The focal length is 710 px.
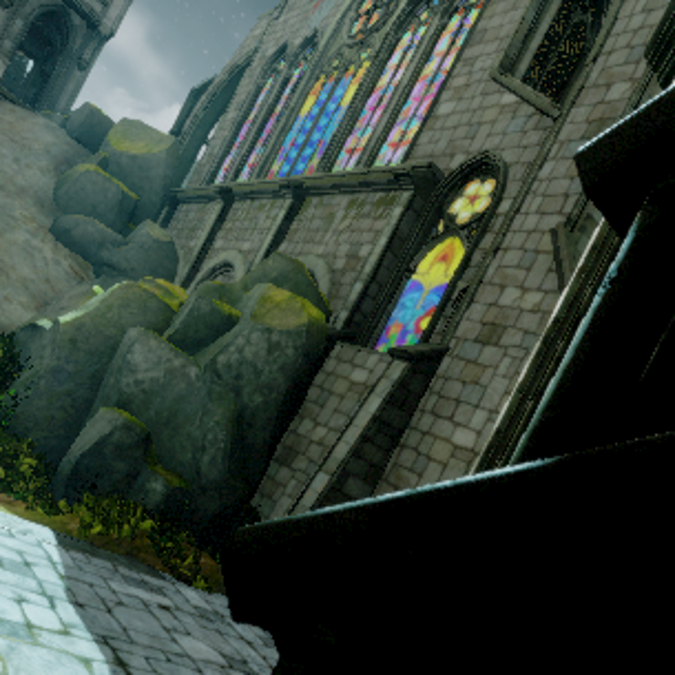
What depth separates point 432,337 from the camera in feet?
52.4

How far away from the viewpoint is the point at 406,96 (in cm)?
2242

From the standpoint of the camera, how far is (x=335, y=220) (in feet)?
69.3

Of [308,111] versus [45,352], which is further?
[308,111]

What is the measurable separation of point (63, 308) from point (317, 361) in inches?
284

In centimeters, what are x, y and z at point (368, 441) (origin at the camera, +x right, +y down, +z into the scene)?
(63, 219, 1441)

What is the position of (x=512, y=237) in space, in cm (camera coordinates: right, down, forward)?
(364, -195, 1562)

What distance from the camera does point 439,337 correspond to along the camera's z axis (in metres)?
15.8

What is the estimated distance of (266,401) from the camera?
15.3 m

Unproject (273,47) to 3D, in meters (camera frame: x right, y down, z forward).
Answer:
(-2.76, -11.78, 32.54)

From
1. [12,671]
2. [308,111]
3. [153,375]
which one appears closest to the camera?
[12,671]

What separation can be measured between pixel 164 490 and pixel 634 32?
44.0 ft

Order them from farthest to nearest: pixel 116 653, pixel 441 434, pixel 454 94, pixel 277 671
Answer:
pixel 454 94
pixel 441 434
pixel 116 653
pixel 277 671

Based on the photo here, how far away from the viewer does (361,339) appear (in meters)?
17.6

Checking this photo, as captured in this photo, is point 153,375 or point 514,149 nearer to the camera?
point 153,375

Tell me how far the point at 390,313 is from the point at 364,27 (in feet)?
43.5

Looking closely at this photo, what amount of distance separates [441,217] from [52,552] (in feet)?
40.6

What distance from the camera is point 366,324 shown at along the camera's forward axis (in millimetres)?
17774

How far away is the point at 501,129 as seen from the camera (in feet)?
59.2

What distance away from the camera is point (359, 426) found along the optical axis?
47.6ft

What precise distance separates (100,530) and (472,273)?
374 inches

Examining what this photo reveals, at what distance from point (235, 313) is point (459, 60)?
992cm

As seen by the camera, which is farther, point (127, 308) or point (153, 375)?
point (127, 308)
